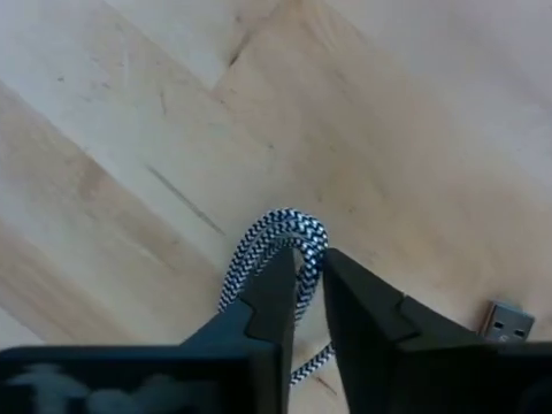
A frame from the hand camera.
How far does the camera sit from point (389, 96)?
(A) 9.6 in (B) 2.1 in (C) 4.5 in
C
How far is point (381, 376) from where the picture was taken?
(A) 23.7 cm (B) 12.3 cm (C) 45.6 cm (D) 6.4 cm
D
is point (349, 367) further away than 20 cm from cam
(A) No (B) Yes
A
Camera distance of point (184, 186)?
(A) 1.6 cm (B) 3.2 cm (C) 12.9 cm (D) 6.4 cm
C
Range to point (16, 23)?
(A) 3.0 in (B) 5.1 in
B
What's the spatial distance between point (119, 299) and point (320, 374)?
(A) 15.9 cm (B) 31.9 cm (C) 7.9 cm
C
